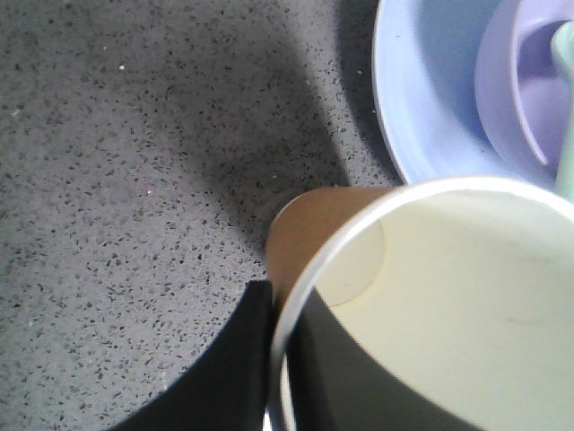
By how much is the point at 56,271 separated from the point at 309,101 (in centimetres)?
14.5

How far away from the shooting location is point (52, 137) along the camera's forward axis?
201mm

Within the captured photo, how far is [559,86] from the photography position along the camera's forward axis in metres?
0.26

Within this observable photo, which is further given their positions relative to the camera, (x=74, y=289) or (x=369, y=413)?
(x=74, y=289)

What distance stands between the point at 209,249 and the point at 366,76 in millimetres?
121

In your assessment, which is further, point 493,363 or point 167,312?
point 167,312

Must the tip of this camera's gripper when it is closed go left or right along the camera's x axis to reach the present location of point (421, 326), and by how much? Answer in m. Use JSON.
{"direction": "right", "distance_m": 0.051}

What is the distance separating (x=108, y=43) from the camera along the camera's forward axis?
207mm

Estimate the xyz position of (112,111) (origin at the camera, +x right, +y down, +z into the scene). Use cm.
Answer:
(-7.7, -4.0, 20.7)

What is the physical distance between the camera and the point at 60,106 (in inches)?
7.95

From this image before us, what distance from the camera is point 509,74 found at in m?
0.19

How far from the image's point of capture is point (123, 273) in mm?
208

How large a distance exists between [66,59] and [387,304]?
0.18 meters

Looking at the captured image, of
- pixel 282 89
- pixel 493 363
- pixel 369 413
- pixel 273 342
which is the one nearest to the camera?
pixel 369 413

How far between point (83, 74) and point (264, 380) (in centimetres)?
17.1

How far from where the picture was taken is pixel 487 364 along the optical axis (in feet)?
0.45

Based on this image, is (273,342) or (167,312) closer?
(273,342)

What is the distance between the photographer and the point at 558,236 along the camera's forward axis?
0.11 meters

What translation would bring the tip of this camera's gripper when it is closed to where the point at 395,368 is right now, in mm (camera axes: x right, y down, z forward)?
(39, 28, 32)

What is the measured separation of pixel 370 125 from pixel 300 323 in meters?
0.16

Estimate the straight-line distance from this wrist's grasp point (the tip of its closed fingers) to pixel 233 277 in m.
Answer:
0.10

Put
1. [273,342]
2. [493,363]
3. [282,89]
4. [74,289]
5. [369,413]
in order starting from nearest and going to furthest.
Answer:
[369,413] → [273,342] → [493,363] → [74,289] → [282,89]

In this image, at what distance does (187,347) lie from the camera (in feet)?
0.71

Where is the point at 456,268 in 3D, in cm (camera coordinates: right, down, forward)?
(6.1, 2.5, 15.6)

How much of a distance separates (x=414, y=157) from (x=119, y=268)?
15.1cm

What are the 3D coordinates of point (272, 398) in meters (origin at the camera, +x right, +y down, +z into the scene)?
(-0.001, 0.041, 0.092)

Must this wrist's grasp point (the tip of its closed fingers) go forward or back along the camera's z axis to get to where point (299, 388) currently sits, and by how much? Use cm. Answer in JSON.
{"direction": "back", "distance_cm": 3.5}
